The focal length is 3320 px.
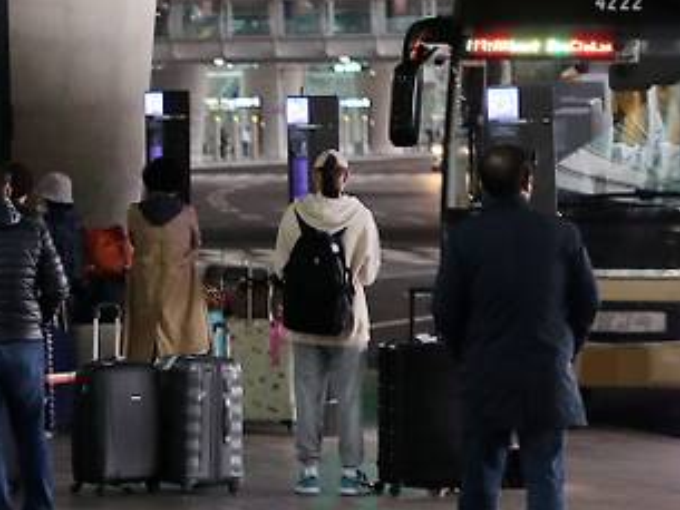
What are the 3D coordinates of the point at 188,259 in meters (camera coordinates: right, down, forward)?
(-0.88, 0.03, 19.33)

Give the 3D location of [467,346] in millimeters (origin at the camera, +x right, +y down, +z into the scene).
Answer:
(482, 347, 12616)

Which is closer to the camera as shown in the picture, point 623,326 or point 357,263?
point 357,263

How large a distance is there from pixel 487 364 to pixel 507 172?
73cm

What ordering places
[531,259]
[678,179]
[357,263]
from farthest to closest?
[678,179]
[357,263]
[531,259]

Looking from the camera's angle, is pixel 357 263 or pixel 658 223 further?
pixel 658 223

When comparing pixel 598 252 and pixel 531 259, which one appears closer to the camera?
pixel 531 259

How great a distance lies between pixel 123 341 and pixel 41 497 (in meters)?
4.95

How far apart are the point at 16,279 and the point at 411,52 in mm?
8017

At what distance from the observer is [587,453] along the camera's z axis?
20.1 meters

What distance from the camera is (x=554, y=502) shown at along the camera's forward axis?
493 inches

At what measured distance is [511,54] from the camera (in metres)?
22.1

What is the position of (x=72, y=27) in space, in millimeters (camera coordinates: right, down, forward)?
(-1949, -1658, 24116)

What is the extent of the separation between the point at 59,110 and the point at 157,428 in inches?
293

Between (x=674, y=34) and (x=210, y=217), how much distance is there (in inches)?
1849

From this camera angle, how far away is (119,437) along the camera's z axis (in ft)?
55.7

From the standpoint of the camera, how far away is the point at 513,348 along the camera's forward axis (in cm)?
1243

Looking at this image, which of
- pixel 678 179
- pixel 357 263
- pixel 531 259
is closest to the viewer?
pixel 531 259

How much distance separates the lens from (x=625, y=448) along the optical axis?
2047 cm

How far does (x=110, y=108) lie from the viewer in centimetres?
2446

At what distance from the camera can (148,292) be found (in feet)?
63.4

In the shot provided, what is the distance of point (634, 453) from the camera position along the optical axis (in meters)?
20.1

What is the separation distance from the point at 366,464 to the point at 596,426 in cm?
388
